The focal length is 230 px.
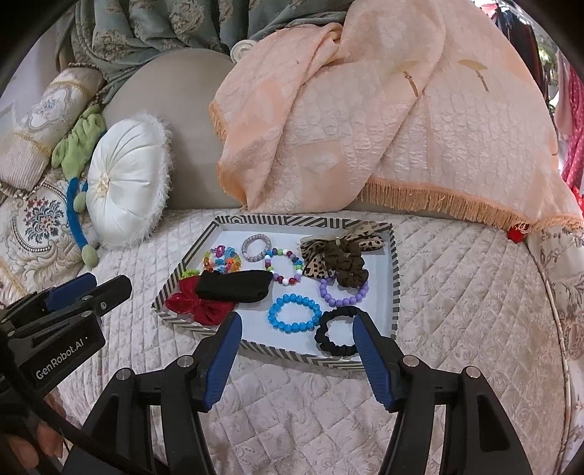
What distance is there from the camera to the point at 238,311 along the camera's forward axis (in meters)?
0.300

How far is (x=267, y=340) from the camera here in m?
0.263

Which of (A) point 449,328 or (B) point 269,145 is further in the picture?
(B) point 269,145

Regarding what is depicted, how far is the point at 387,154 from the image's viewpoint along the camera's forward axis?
0.329 meters

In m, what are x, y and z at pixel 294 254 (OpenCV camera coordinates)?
(0.000, -0.007, 0.355)

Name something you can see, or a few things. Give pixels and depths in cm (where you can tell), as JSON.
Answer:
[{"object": "purple bracelet", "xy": [343, 292]}, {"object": "black scrunchie", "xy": [337, 330], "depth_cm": 25.8}, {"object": "brown scrunchie", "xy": [339, 255], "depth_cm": 31.5}, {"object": "blue bead bracelet", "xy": [294, 314]}, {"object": "striped-rim tray", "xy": [306, 219], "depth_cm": 37.4}]

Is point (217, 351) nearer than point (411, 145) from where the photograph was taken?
Yes

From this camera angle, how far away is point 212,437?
17.7 cm

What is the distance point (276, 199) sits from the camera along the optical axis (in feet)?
1.513

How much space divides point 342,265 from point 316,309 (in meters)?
0.069

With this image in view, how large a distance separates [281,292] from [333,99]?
34.4 cm

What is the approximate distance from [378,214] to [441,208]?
0.433 ft

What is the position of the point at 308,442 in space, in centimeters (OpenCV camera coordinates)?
(1.5, 18.2, 16.9)

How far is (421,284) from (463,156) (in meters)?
0.246

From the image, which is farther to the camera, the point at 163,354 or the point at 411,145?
the point at 411,145

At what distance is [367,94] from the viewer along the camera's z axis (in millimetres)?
298

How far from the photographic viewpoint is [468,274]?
276 mm

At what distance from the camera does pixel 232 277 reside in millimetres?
305
